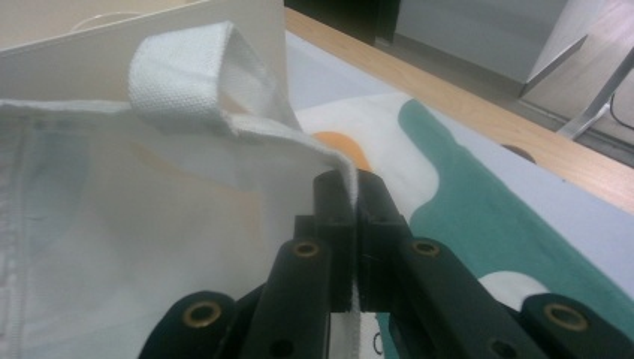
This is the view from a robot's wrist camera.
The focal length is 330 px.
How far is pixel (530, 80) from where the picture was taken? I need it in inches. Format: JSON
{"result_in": 60.3}
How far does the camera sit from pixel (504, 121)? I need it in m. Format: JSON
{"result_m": 0.408}
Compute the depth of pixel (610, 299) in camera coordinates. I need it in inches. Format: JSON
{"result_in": 7.0}
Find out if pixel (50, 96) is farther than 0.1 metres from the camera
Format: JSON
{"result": true}
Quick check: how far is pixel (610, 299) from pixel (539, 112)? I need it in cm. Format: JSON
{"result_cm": 158.7}
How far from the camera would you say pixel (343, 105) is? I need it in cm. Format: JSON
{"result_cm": 39.2}
